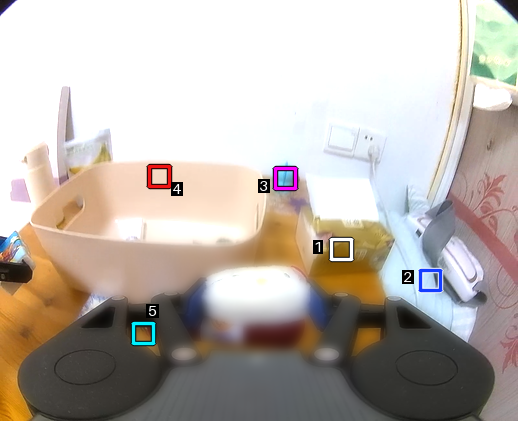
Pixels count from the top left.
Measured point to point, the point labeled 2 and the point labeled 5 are 0.465 m apart.
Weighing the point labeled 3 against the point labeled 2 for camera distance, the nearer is the point labeled 2.
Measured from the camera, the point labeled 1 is 0.307 m away.
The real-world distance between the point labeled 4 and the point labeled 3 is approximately 0.279 m.
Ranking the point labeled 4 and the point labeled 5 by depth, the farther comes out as the point labeled 4.
